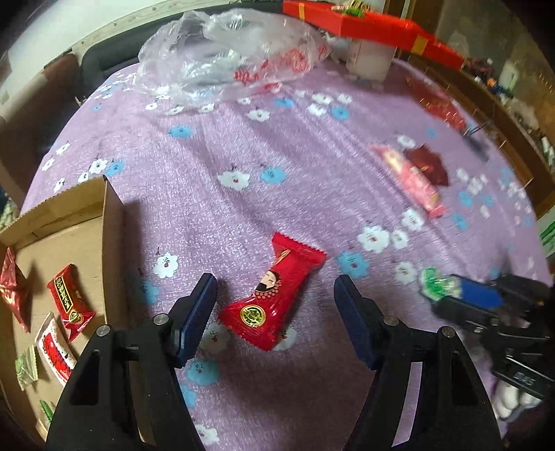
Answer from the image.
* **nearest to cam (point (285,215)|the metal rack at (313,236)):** metal rack not visible
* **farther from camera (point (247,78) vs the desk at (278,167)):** point (247,78)
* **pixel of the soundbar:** not in this picture
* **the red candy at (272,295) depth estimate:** 11.3 centimetres
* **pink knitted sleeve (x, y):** no pink knitted sleeve in view
